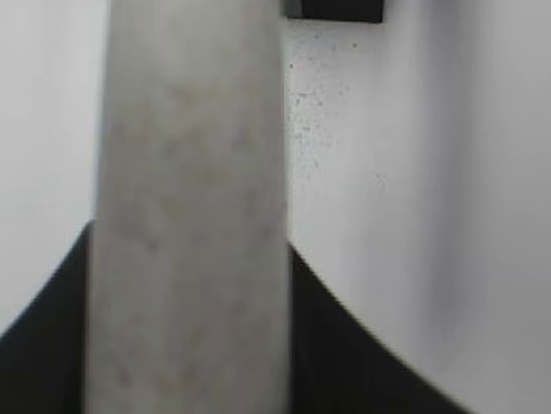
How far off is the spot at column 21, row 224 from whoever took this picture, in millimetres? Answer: Roughly 312 millimetres.
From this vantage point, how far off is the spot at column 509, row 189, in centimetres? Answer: Roughly 29.8 centimetres.
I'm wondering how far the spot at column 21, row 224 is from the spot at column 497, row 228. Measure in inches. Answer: Roughly 7.4 inches.
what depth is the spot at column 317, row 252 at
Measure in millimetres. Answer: Roughly 306 millimetres.
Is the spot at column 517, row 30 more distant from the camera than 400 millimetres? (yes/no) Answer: No.
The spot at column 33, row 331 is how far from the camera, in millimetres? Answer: Roughly 89 millimetres.
